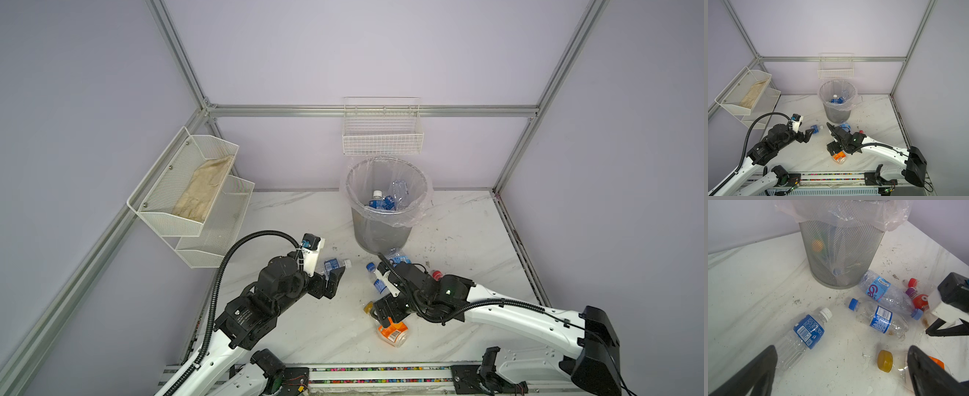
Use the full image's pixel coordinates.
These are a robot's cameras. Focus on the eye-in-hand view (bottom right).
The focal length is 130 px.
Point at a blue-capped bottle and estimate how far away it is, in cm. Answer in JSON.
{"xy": [880, 319], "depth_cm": 32.8}
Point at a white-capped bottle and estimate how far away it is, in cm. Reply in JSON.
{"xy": [806, 332], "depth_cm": 28.6}
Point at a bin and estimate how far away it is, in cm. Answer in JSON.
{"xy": [842, 250], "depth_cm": 29.5}
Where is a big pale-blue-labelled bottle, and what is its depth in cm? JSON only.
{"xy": [880, 288], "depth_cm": 38.4}
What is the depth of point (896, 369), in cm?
31.5
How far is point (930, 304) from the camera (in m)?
0.165
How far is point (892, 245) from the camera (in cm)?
59.5
